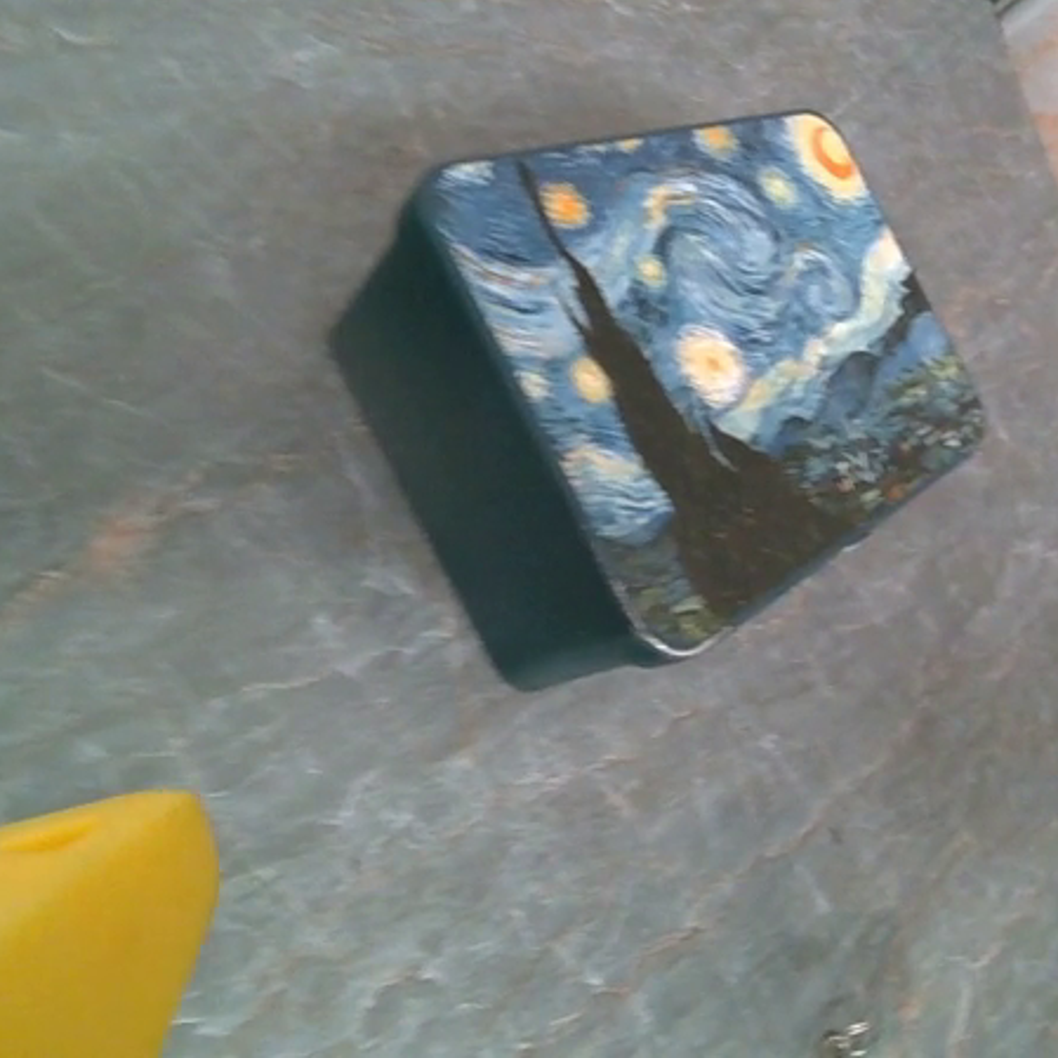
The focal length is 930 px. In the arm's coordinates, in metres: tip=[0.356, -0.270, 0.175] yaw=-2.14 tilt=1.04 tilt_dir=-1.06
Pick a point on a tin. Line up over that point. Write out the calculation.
Tin: pixel (696, 375)
Going straight down, the gripper lands at: (247, 871)
Gap right in the picture ≈ 0.072 m
Gap up in the picture ≈ 0.118 m
Picture right, in the arm's axes = (cos(yaw), sin(yaw)) = (cos(-2.14), sin(-2.14)) = (-0.539, -0.842)
Picture up, in the arm's axes = (-sin(yaw), cos(yaw)) = (0.842, -0.539)
Move = gap right * picture right + gap up * picture up = 0.072 * (-0.539, -0.842) + 0.118 * (0.842, -0.539) = (0.061, -0.124) m
New position = tip + move = (0.356, -0.270) + (0.061, -0.124) = (0.417, -0.394) m
Distance to move = sqrt(0.061^2 + (-0.124)^2) = 0.138 m
Lined up to begin with (within 0.02 m)? 0.138 >= 0.02, so no
